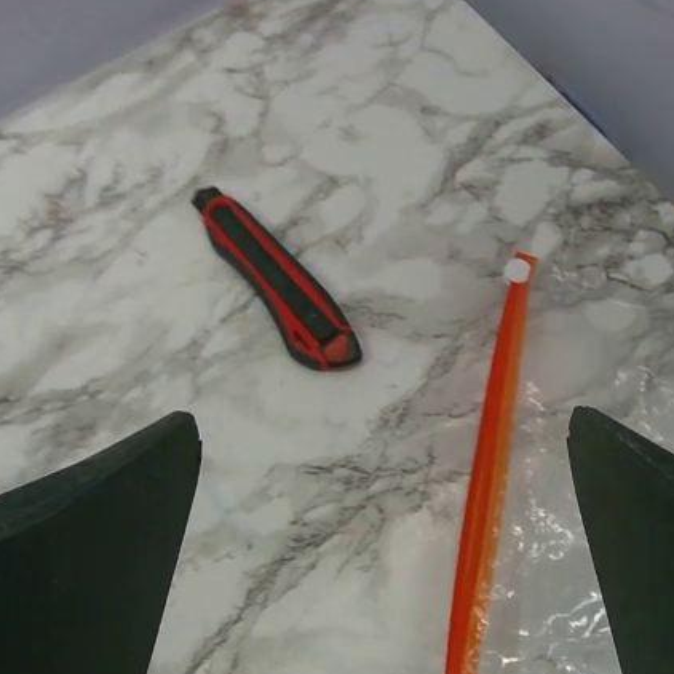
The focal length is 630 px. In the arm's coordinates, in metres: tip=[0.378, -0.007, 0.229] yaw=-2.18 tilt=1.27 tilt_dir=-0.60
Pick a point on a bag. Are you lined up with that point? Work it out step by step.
Bag: pixel (555, 556)
Spot straight below the gripper: (417, 528)
Gap right in the picture ≈ 0.074 m
Gap up in the picture ≈ -0.017 m
Picture right, in the arm's axes = (cos(yaw), sin(yaw)) = (cos(-2.18), sin(-2.18)) = (-0.572, -0.820)
Picture up, in the arm's axes = (-sin(yaw), cos(yaw)) = (0.820, -0.572)
Move = gap right × picture right + gap up × picture up = 0.074 × (-0.572, -0.820) + (-0.017) × (0.820, -0.572) = (-0.056, -0.051) m
Target = tip + move = (0.378, -0.007) + (-0.056, -0.051) = (0.322, -0.058) m
Distance to move = √((-0.056)² + (-0.051)²) = 0.076 m
Lined up (within 0.02 m)? 0.076 ≥ 0.02, so no
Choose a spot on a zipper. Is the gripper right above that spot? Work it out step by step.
Zipper: pixel (486, 500)
Spot straight below the gripper: (417, 528)
Gap right in the picture ≈ 0.036 m
Gap up in the picture ≈ 0.011 m
Picture right, in the arm's axes = (cos(yaw), sin(yaw)) = (cos(-2.18), sin(-2.18)) = (-0.572, -0.820)
Picture up, in the arm's axes = (-sin(yaw), cos(yaw)) = (0.820, -0.572)
Move = gap right × picture right + gap up × picture up = 0.036 × (-0.572, -0.820) + 0.011 × (0.820, -0.572) = (-0.012, -0.036) m
Target = tip + move = (0.378, -0.007) + (-0.012, -0.036) = (0.366, -0.043) m
Distance to move = √((-0.012)² + (-0.036)²) = 0.038 m
Lined up (within 0.02 m)? 0.038 ≥ 0.02, so no
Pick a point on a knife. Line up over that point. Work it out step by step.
Knife: pixel (275, 281)
Spot straight below the gripper: (417, 528)
Gap right in the picture ≈ -0.084 m
Gap up in the picture ≈ 0.144 m
Picture right, in the arm's axes = (cos(yaw), sin(yaw)) = (cos(-2.18), sin(-2.18)) = (-0.572, -0.820)
Picture up, in the arm's axes = (-sin(yaw), cos(yaw)) = (0.820, -0.572)
Move = gap right × picture right + gap up × picture up = -0.084 × (-0.572, -0.820) + 0.144 × (0.820, -0.572) = (0.166, -0.013) m
Target = tip + move = (0.378, -0.007) + (0.166, -0.013) = (0.544, -0.020) m
Distance to move = √(0.166² + (-0.013)²) = 0.167 m
Lined up already (within 0.02 m)? 0.167 ≥ 0.02, so no
